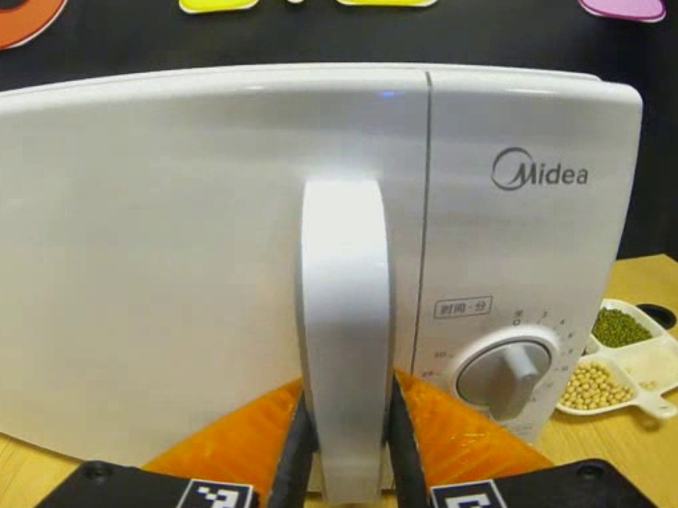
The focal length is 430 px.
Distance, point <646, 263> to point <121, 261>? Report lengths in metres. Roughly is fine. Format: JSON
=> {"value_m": 0.59}
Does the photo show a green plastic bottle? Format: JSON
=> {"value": false}
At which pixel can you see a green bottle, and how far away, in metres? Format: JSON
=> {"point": null, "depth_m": null}
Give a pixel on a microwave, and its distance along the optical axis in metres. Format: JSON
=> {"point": [230, 242], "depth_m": 0.12}
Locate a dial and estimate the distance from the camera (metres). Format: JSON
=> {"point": [506, 370], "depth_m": 0.13}
